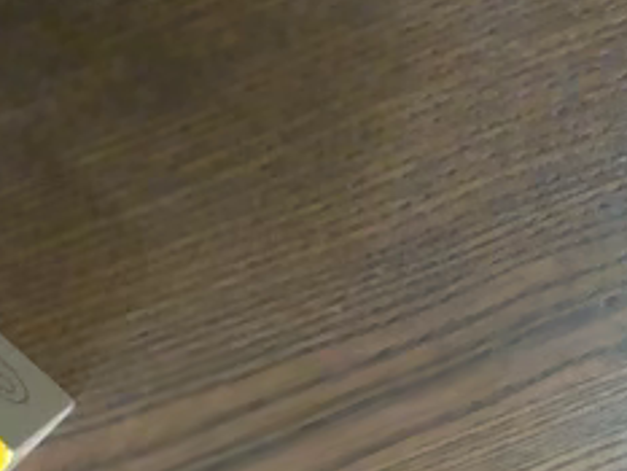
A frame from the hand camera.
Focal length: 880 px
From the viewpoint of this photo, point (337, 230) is 18.6 centimeters away.
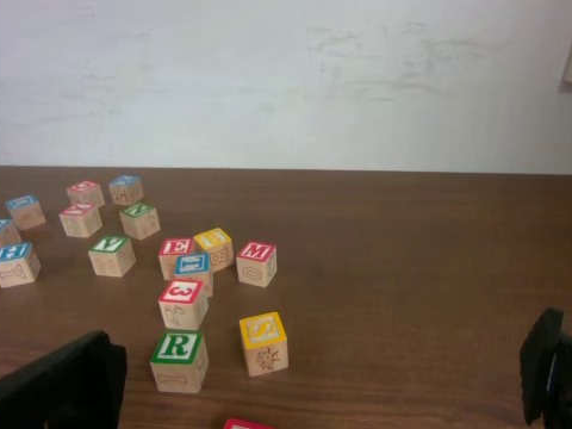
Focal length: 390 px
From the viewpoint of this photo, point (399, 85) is 54.7 centimeters away.
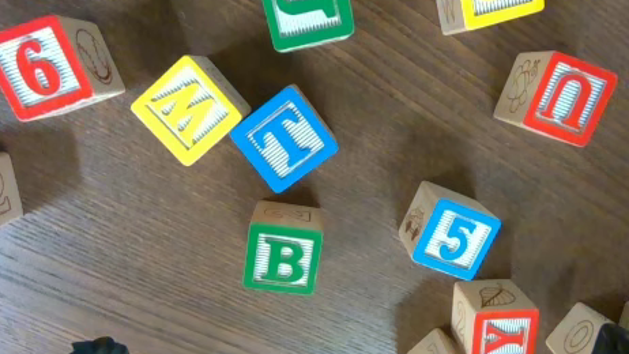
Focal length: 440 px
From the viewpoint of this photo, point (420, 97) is 19.7 centimeters away.
